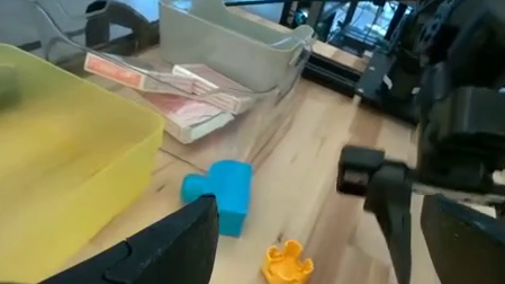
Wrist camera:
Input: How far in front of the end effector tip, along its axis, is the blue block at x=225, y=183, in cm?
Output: 19.1 cm
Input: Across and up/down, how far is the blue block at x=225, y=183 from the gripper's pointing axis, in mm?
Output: left: 70 mm, down: 81 mm
